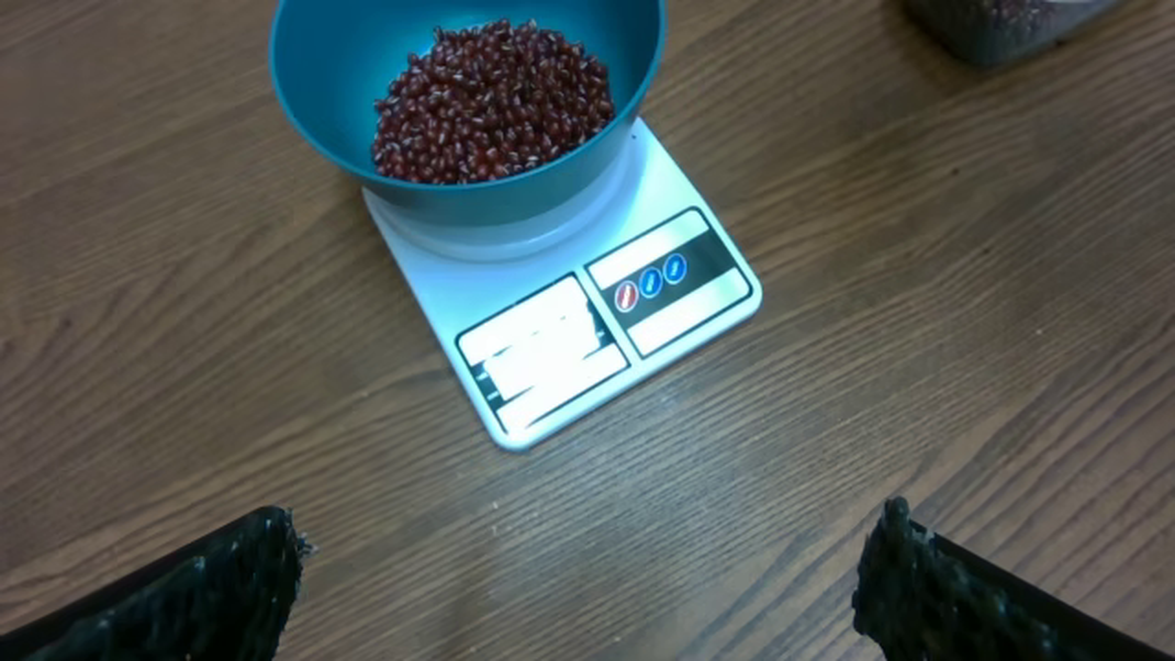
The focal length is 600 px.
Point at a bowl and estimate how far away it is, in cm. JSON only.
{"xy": [344, 43], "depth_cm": 28.4}
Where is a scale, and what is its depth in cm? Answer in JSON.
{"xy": [577, 294], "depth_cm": 29.5}
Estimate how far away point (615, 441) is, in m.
0.29
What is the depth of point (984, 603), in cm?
6.8
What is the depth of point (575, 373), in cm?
28.6
